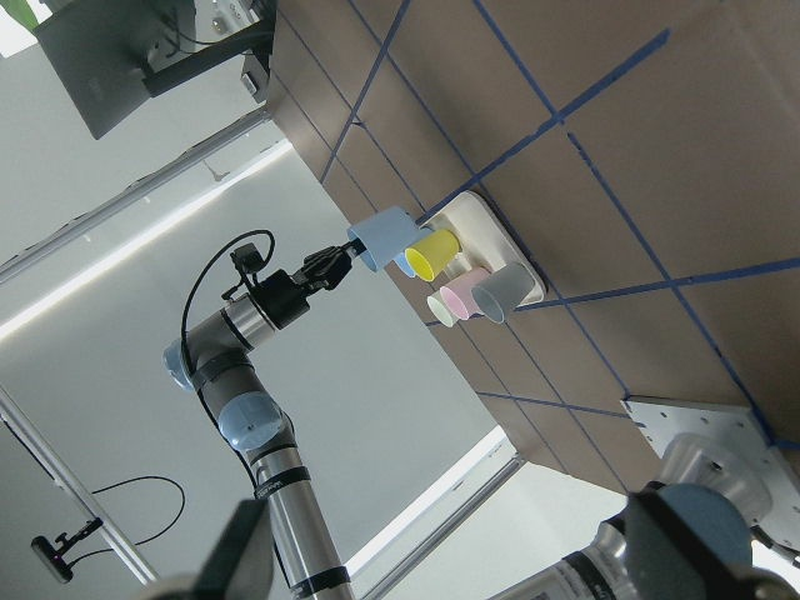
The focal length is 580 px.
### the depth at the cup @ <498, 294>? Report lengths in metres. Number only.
0.916

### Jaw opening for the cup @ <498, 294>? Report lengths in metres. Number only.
0.064

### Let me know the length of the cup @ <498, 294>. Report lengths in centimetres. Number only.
10.4

